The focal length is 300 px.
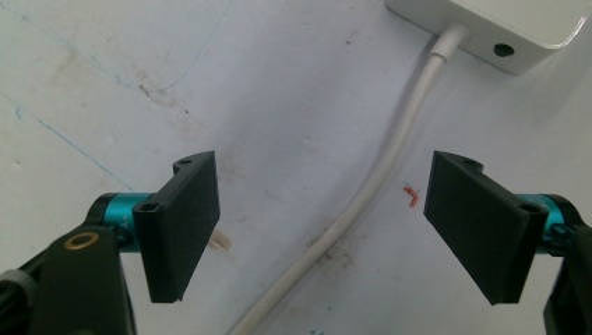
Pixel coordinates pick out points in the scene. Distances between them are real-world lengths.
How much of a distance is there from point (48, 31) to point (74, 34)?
0.02m

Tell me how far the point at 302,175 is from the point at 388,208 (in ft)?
0.17

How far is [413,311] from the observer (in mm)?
160

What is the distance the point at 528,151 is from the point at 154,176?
0.21 metres

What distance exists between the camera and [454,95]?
163 mm

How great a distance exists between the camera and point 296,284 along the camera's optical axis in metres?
0.17

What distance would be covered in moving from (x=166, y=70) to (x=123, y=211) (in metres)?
0.14

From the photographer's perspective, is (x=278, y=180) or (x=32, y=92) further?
(x=32, y=92)

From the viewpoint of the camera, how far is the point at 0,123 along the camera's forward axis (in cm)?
20.8

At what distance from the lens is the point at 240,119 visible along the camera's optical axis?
0.594 feet

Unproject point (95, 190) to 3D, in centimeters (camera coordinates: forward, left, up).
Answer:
(19.3, 12.9, -1.5)

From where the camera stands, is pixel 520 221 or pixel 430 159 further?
pixel 430 159

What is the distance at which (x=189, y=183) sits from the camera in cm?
8.7

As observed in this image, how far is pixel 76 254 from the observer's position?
61 mm

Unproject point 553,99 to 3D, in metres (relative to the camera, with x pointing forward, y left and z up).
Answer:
(0.156, -0.134, 0.035)

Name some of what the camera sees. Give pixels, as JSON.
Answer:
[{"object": "cord", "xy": [363, 194]}]

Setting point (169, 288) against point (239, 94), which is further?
point (239, 94)

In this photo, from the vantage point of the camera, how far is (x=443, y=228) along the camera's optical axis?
0.332 feet
